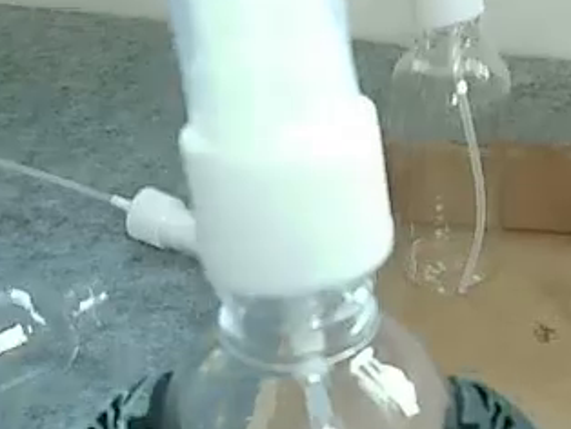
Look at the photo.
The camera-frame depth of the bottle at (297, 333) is 9.1 centimetres.
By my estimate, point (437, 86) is 26.9 centimetres from the camera.
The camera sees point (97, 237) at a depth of 37.1 centimetres.
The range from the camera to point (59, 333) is 32.7 centimetres.
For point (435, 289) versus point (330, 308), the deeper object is point (435, 289).
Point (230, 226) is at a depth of 8.4 centimetres.
